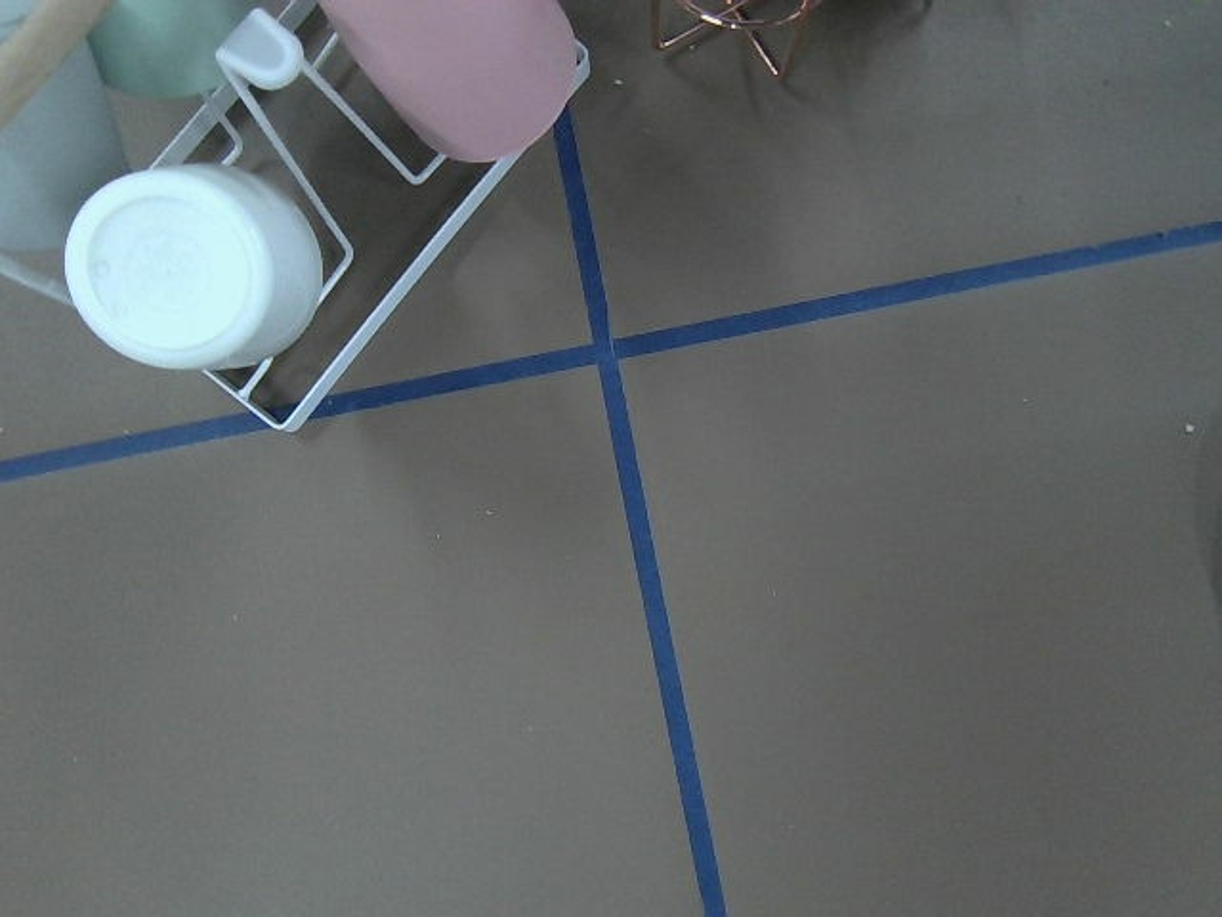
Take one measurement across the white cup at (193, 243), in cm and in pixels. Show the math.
True size ≈ 6.3 cm
Edge pixels: (193, 165), (193, 367)
Apparent size = 367 - 165 = 202 px
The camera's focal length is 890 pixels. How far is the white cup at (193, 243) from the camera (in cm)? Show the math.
Depth = focal length × true size / apparent size = 890 × 6.3 / 202 = 27.8 cm
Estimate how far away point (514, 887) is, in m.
0.410
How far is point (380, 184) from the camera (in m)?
0.454
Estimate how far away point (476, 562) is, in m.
0.431
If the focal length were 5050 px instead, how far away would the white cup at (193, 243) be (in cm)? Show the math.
Depth = focal length × true size / apparent size = 5050 × 6.3 / 202 = 157.5 cm
